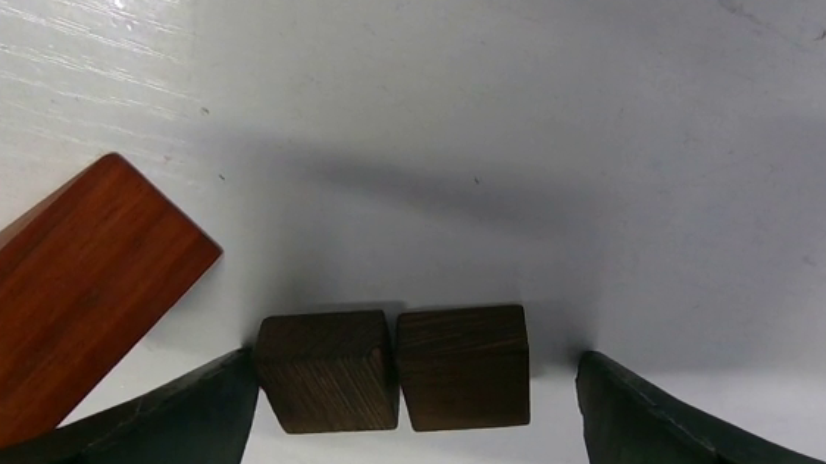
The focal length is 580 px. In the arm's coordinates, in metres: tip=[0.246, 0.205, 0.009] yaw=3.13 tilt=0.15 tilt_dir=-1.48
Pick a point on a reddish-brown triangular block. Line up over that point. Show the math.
Reddish-brown triangular block: pixel (63, 291)
Where the gripper would land: (415, 363)
Error right in the image: about -0.064 m
Error up in the image: about 0.041 m
Image right, in the arm's axes = (cos(yaw), sin(yaw)) = (cos(3.13), sin(3.13)) = (-1.000, 0.012)
Image up, in the arm's axes = (-sin(yaw), cos(yaw)) = (-0.012, -1.000)
Move = error right * image right + error up * image up = -0.064 * (-1.000, 0.012) + 0.041 * (-0.012, -1.000) = (0.064, -0.042) m
New position = tip + move = (0.246, 0.205) + (0.064, -0.042) = (0.310, 0.163) m
Length of the move = sqrt(0.064^2 + (-0.042)^2) = 0.077 m
Lined up already (within 0.02 m)? 0.077 >= 0.02, so no
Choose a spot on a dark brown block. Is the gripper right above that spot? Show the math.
Dark brown block: pixel (462, 357)
Where the gripper would land: (415, 363)
Error right in the image: about 0.012 m
Error up in the image: about 0.016 m
Image right, in the arm's axes = (cos(yaw), sin(yaw)) = (cos(3.13), sin(3.13)) = (-1.000, 0.012)
Image up, in the arm's axes = (-sin(yaw), cos(yaw)) = (-0.012, -1.000)
Move = error right * image right + error up * image up = 0.012 * (-1.000, 0.012) + 0.016 * (-0.012, -1.000) = (-0.012, -0.016) m
New position = tip + move = (0.246, 0.205) + (-0.012, -0.016) = (0.234, 0.189) m
Length of the move = sqrt((-0.012)^2 + (-0.016)^2) = 0.02000 m
Lined up (within 0.02 m)? 0.02000 >= 0.02, so no
